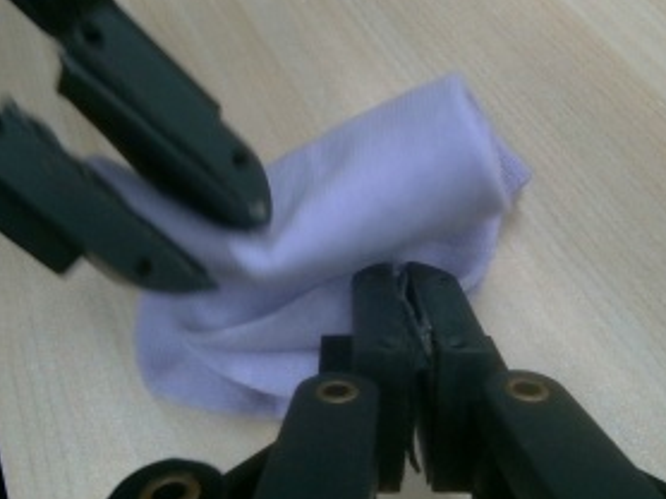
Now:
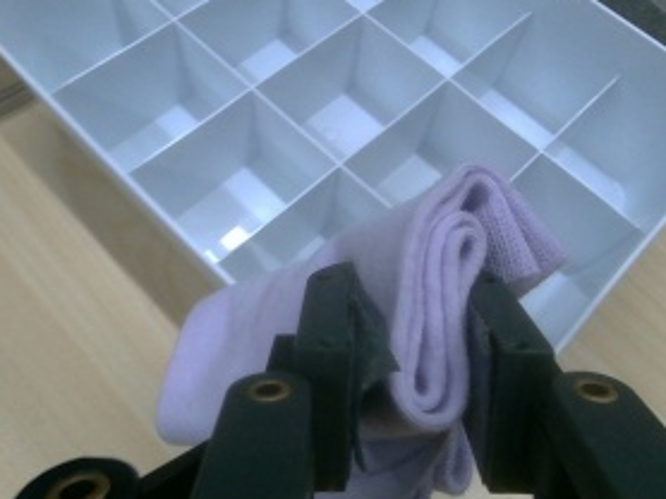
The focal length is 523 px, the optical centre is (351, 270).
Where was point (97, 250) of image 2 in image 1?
out of view
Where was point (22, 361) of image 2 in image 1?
[529, 95]
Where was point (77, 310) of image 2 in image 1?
[625, 31]
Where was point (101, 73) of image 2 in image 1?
out of view
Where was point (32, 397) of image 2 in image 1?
[550, 153]
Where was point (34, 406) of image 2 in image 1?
[556, 169]
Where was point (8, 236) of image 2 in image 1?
out of view
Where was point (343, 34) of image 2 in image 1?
out of view
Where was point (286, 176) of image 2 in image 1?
out of view
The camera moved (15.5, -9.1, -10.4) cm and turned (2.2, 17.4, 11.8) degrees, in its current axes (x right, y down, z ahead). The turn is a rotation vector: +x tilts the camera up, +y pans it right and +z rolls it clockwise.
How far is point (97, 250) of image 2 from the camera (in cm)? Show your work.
Match in image 1: out of view, so can't triangulate
Depth: about 27.9 cm
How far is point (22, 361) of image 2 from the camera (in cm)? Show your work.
Match in image 1: (529, 95)
Lens distortion: small
Corrected for the turn = (529, 95) rotated by (-2.2, -17.4, -11.8) degrees = (329, 109)
Parallax in x = 329 - 22 = 307 px
Pixels from centre = 329 - 351 = -22 px
Depth = (focal length * move right - pixels from centre * move ahead) / parallax = (523 * 15.5 - (-22) * (-10.4)) / 307 = (8106.5 - 228.8) / 307 = 7877.7 / 307 = 25.7 cm
